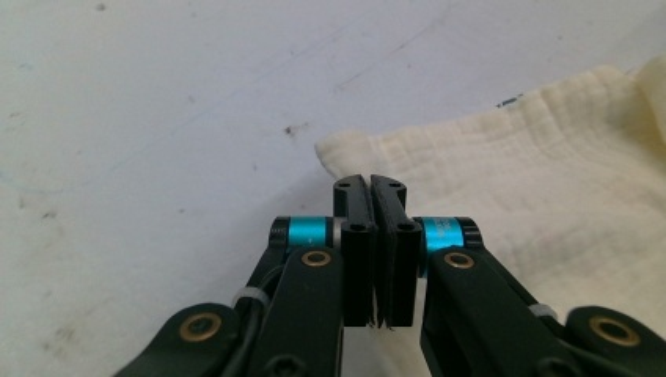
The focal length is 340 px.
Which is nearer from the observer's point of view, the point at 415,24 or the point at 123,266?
the point at 123,266

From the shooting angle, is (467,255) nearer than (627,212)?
Yes

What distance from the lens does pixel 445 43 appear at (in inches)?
8.64

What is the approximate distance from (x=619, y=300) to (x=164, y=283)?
17.9cm

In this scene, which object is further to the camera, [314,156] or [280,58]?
[280,58]

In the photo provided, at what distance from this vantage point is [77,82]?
0.187m

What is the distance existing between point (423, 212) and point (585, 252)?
0.066 m

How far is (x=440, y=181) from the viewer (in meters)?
0.163

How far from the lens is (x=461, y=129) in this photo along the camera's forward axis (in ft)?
0.588

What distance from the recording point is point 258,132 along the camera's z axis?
0.586 ft

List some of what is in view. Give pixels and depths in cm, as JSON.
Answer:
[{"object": "cloth", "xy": [552, 179], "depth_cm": 16.6}]

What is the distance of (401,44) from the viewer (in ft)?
0.709

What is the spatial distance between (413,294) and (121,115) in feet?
0.575

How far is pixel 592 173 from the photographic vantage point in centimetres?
16.9

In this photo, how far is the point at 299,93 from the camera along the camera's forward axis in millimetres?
192

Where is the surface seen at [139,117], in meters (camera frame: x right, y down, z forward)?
(-0.103, -0.038, 0.179)

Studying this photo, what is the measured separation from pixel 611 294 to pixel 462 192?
68 mm

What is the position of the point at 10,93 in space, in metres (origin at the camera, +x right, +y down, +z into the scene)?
(-0.173, -0.051, 0.181)
